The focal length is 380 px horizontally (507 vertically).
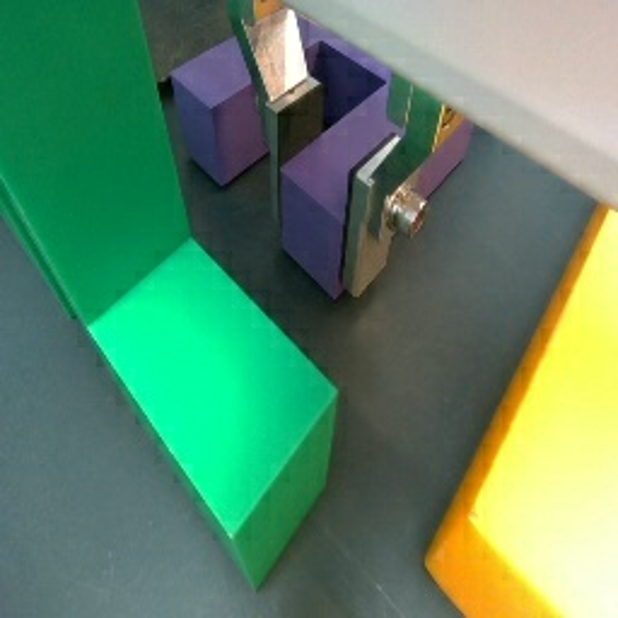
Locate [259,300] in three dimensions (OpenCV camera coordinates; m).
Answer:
(-0.016, -0.003, 0.147)

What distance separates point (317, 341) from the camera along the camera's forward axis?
13.9 centimetres

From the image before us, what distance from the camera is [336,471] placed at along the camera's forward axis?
11.7cm

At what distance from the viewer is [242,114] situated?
182mm

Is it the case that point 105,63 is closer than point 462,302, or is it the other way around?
point 105,63

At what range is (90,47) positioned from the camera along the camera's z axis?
0.063 m

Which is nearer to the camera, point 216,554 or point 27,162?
point 27,162

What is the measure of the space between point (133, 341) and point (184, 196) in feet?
0.336

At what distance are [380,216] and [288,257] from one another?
4.5cm

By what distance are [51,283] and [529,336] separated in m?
0.172

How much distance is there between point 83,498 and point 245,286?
0.076 m

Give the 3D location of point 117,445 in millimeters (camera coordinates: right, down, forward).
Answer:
(-59, 32, 120)

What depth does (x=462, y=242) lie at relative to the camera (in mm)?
163

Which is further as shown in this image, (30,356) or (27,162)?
(30,356)

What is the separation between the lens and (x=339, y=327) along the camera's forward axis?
0.142 m

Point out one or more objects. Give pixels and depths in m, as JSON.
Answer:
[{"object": "yellow bar", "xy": [546, 462], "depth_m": 0.081}, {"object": "green block", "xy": [146, 293], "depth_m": 0.090}]

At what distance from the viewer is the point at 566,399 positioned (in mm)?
88

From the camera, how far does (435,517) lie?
111 mm
